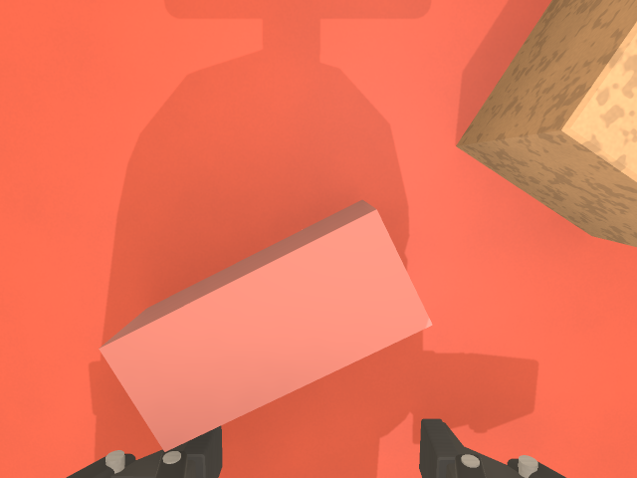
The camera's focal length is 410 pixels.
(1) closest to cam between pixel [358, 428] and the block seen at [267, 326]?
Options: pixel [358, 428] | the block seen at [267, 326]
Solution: the block seen at [267, 326]
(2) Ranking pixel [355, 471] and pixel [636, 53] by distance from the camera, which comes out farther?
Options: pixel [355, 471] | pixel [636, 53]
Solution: pixel [355, 471]
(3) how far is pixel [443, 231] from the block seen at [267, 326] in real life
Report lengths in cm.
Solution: 6 cm
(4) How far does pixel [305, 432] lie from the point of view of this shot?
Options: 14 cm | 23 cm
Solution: 14 cm
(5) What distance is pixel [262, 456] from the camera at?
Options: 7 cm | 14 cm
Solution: 14 cm
